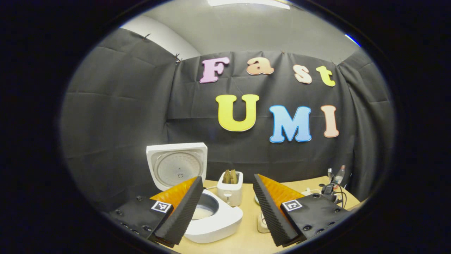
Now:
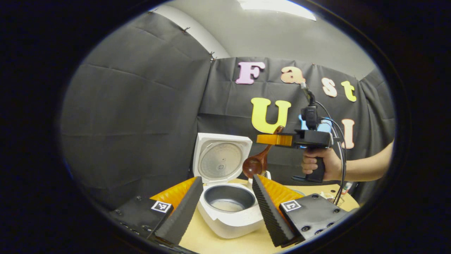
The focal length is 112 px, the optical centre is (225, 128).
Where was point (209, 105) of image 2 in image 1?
[175, 110]
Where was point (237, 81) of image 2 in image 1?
[201, 80]
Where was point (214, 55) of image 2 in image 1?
[179, 57]
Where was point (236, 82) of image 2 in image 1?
[200, 81]
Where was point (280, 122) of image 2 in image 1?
[250, 118]
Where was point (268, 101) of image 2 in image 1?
[234, 97]
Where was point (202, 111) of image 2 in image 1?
[170, 117]
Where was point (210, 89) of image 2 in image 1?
[175, 93]
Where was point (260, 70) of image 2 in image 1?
[225, 65]
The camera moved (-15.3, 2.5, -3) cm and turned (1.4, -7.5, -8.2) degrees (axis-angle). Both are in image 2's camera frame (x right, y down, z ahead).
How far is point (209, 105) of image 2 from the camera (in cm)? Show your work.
Same point in image 1: (175, 110)
Lens distortion: too large to triangulate
Depth ~ 110.8 cm
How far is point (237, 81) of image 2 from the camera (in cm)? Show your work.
Same point in image 1: (201, 80)
Lens distortion: too large to triangulate
Depth ~ 107.3 cm
